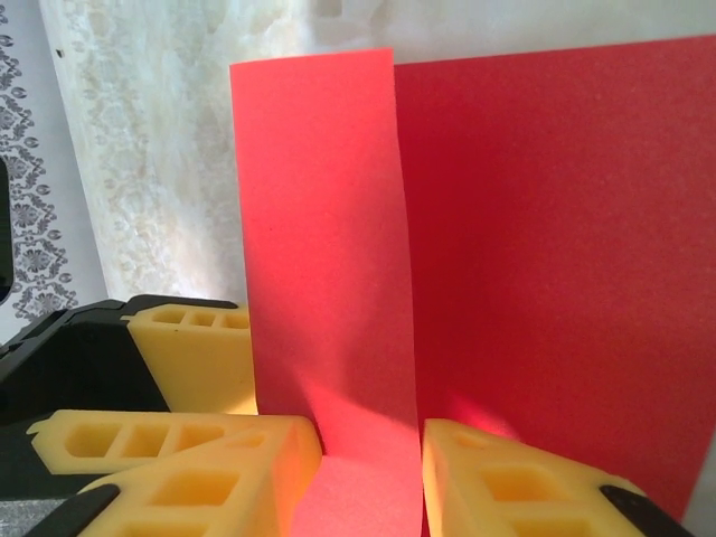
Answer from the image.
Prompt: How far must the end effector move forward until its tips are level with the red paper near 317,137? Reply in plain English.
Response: Still 1.8 centimeters.

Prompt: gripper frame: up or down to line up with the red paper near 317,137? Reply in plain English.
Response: It's up in the gripper's frame.

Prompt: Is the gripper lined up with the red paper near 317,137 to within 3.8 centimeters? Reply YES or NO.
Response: NO

